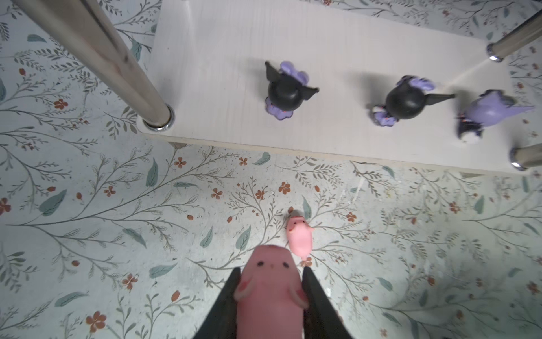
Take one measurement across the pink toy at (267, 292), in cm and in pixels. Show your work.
Physical size ≈ 2.8 cm
Opposite edges: (234, 292), (303, 292)
Size in pixels = 303 - 234 = 69 px
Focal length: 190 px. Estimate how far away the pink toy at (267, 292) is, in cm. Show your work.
Depth = focal length × physical size / size in pixels = 190 × 2.8 / 69 = 7.7 cm
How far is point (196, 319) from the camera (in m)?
0.22
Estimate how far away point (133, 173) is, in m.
0.24
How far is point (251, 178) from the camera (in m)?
0.27
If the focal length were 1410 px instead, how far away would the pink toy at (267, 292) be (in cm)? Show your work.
Depth = focal length × physical size / size in pixels = 1410 × 2.8 / 69 = 57.2 cm
